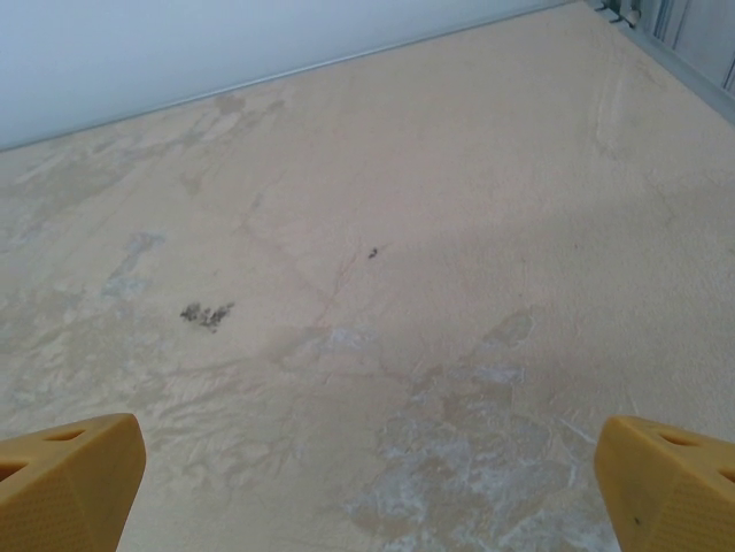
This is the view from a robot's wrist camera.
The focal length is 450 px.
Tell me which of the surface at x=29, y=496 and the surface at x=498, y=255 sits nearer to the lens.
the surface at x=29, y=496
Tell me which of the surface at x=121, y=217 and the surface at x=217, y=75 sits nearer to the lens.
the surface at x=121, y=217
Tell me which of the surface at x=474, y=500 and the surface at x=261, y=328 sits nearer to the lens.
the surface at x=474, y=500
